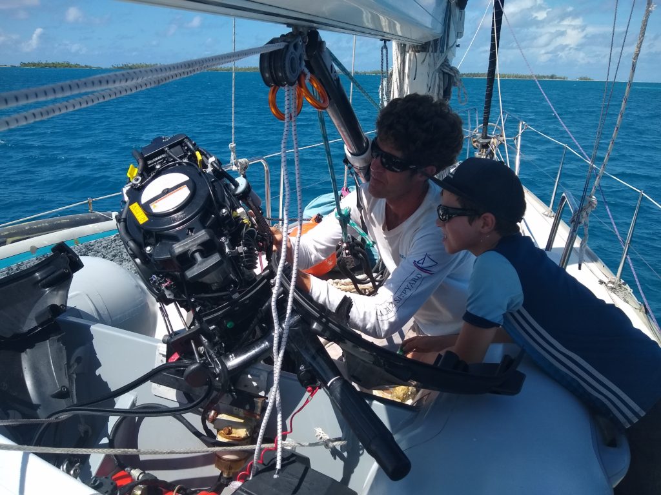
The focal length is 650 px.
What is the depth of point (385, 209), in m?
1.965
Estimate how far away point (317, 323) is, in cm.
140.2
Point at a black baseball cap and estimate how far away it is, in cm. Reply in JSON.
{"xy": [488, 187], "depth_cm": 151.0}
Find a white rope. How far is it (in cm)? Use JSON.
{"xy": [277, 286], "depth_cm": 137.3}
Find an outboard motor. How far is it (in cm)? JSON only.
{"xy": [195, 239], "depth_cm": 138.3}
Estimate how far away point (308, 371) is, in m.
1.442
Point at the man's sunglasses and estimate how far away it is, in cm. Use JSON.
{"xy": [390, 160], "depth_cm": 178.8}
